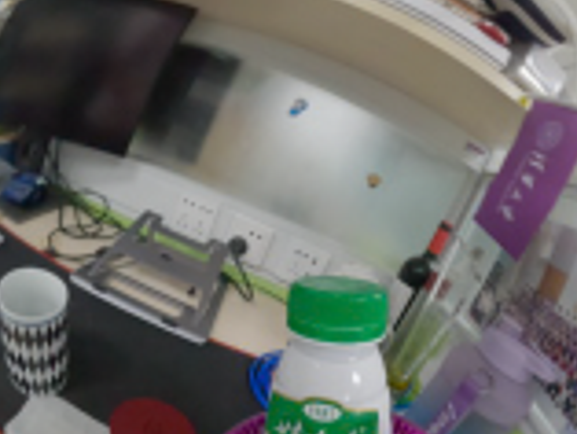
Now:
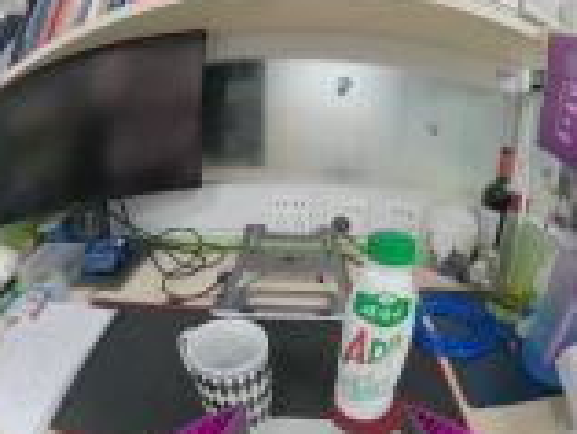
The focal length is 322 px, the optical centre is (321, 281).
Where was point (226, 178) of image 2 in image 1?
[151, 158]
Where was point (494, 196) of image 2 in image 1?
[412, 271]
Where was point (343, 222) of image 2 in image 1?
[240, 244]
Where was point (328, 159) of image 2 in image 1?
[253, 176]
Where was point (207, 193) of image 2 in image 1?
[130, 167]
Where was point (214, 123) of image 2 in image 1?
[166, 102]
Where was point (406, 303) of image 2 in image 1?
moved
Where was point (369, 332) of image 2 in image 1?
moved
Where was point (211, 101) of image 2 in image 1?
[172, 79]
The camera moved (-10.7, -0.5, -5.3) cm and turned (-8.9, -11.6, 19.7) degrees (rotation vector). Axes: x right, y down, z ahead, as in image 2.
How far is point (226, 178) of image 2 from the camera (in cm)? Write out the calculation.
Same point in image 1: (151, 158)
Lens distortion: too large to triangulate
Depth by eye ~ 64.7 cm
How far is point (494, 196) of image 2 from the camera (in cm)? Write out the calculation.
Same point in image 1: (412, 271)
Lens distortion: too large to triangulate
Depth by eye ~ 57.9 cm
